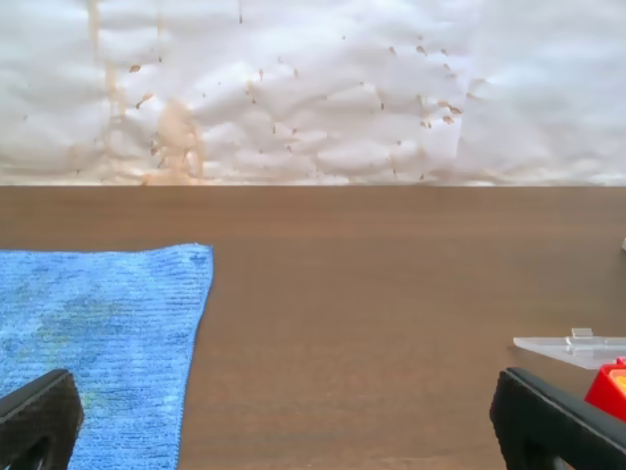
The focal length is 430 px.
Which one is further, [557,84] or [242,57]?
[557,84]

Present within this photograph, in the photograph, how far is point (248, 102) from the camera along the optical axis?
1.867 ft

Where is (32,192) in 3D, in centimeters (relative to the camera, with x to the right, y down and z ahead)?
(-39.2, -5.9, 56.5)

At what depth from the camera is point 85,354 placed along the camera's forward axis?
0.314m

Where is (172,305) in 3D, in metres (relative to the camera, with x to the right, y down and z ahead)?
(-0.125, 0.062, 0.371)

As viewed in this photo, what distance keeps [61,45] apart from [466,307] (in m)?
0.557

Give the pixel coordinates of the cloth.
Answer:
(33, 348)

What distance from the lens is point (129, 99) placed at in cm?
55.0

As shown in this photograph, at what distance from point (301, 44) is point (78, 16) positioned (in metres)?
0.275

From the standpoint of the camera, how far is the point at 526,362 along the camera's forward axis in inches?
13.65

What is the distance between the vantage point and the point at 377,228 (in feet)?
1.715

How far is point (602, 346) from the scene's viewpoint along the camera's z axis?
0.360 meters

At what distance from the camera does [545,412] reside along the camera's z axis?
7.9cm

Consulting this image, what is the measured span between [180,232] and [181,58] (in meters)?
0.227

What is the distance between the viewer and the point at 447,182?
647mm

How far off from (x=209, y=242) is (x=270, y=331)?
0.522ft
